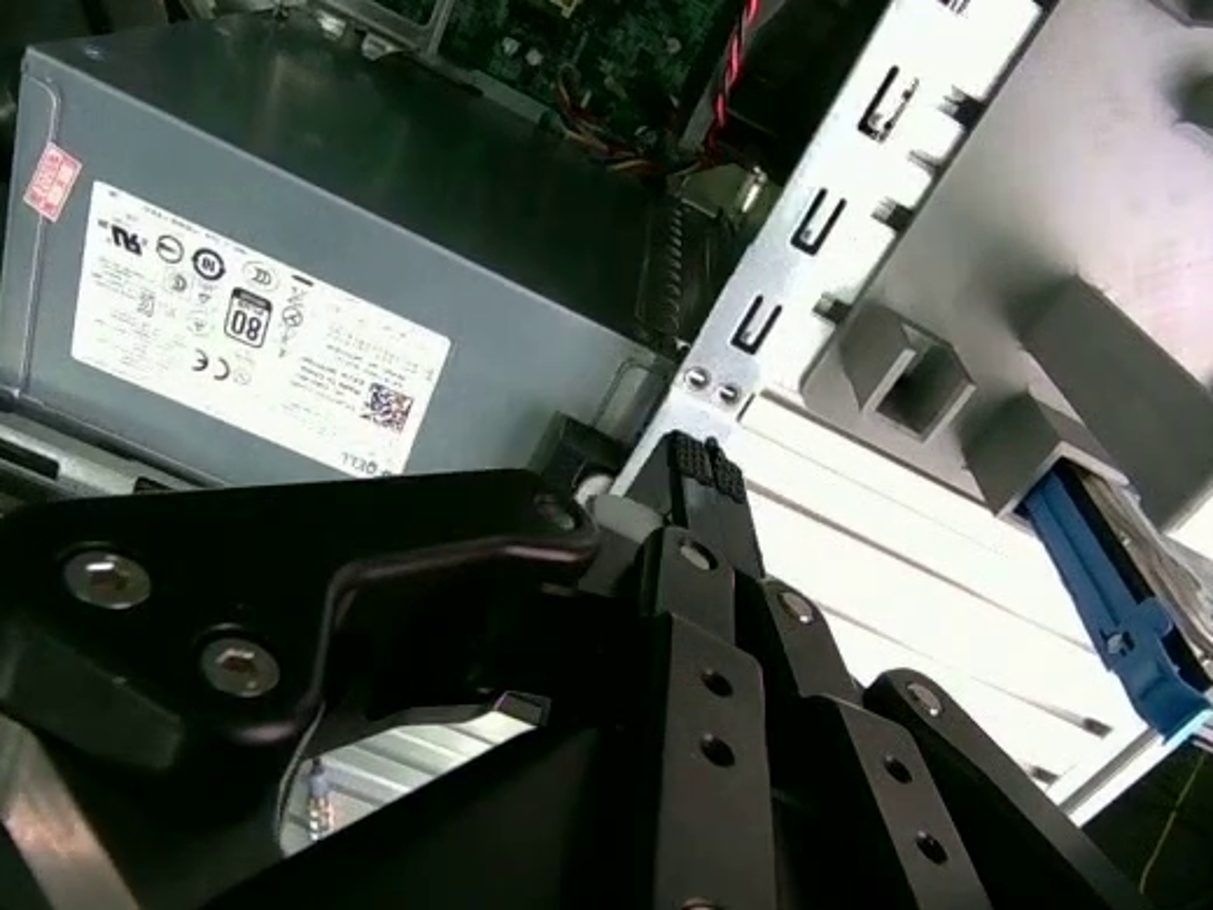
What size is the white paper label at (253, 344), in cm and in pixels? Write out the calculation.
Real size ~ 7.8 cm
Opposite edges: (83, 268), (422, 419)
Size in pixels = sqrt((422 - 83)**2 + (419 - 268)**2) = 371 px
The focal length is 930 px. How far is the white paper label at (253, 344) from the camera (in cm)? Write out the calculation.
Distance from the camera = focal length * real size / size in pixels = 930 * 7.8 / 371 = 19.6 cm
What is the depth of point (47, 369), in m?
0.209
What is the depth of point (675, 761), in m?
0.080
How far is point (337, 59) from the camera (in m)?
0.260
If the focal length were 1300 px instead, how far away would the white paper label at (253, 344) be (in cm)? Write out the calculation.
Distance from the camera = focal length * real size / size in pixels = 1300 * 7.8 / 371 = 27.3 cm
